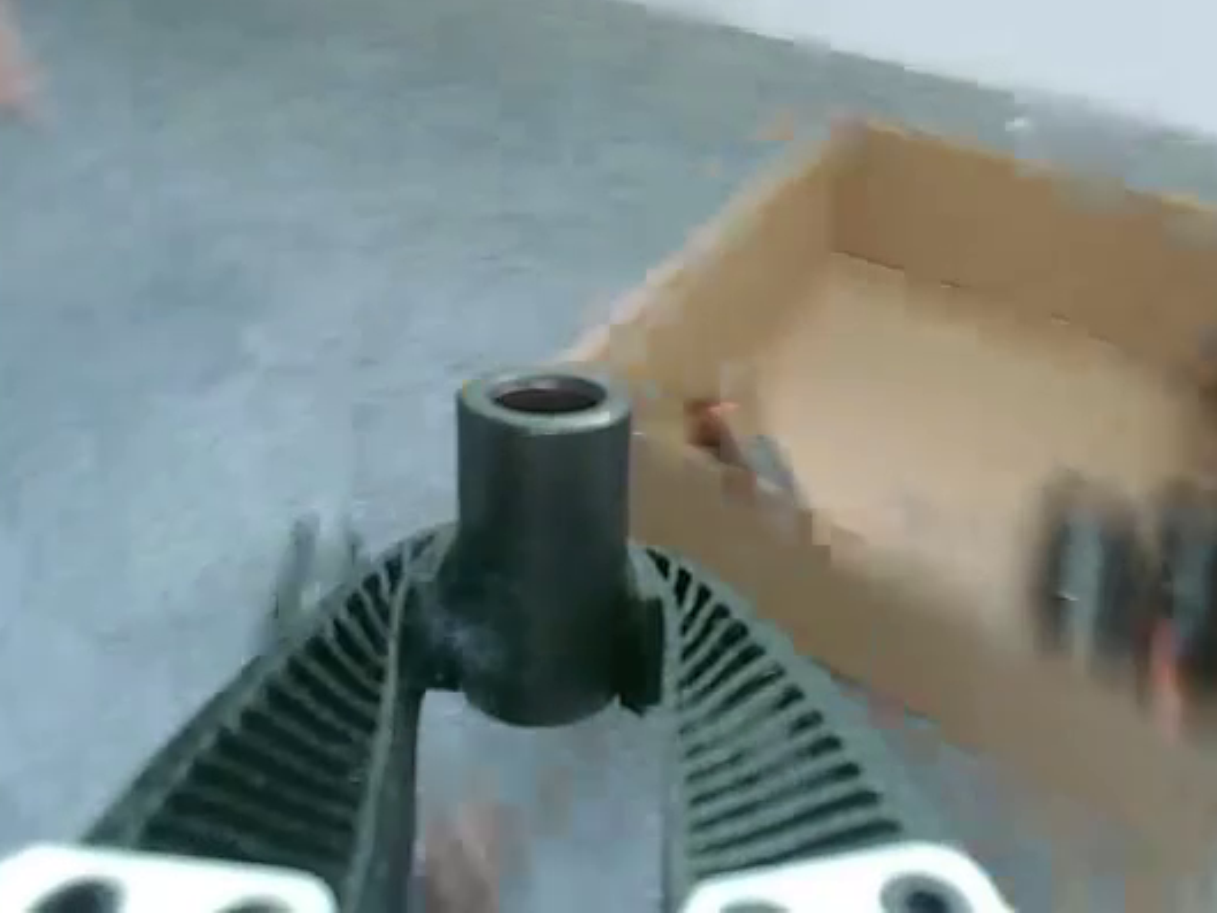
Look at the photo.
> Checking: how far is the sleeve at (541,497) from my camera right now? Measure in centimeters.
10.3 cm
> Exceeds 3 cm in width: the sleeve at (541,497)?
No
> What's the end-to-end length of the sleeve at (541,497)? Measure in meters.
0.038 m
